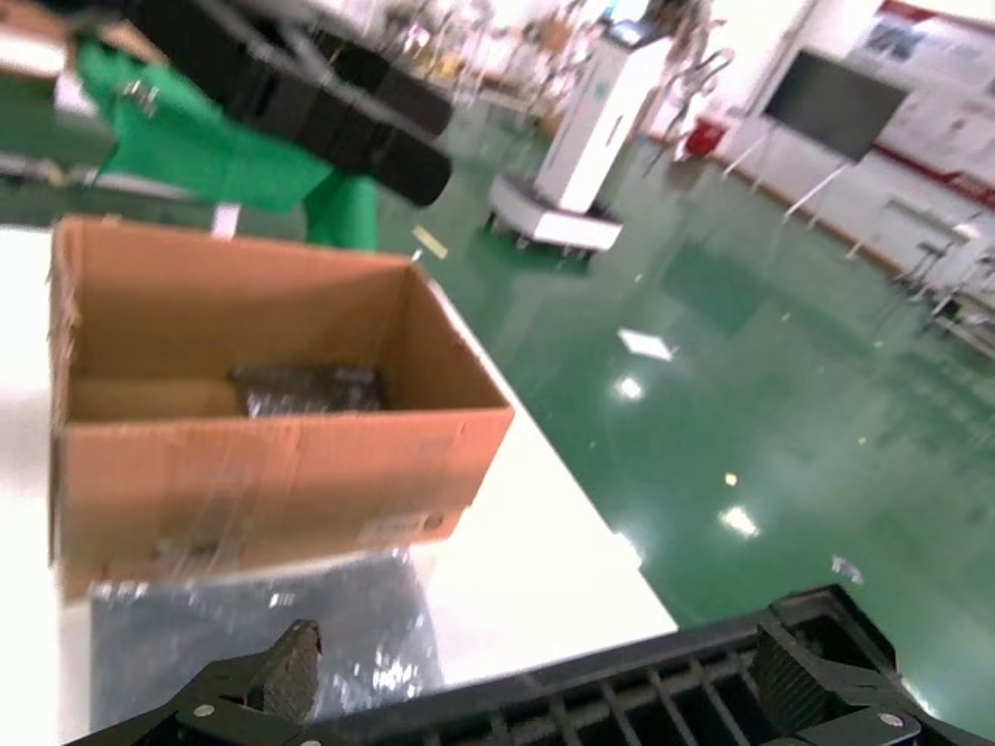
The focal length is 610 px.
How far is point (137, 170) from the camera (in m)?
1.200
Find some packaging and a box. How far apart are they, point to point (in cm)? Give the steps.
Packaging: at (265, 622), depth ~ 44.8 cm
Box: at (265, 428), depth ~ 38.1 cm
Gap in the image plane ~ 15.2 cm
Depth gap = 44.8 - 38.1 = 6.7 cm
Total distance = sqrt(gap in the image plane**2 + depth gap**2) = sqrt(15.2**2 + 6.7**2) = 16.6 cm
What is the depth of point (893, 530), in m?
2.370
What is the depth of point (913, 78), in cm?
562.3
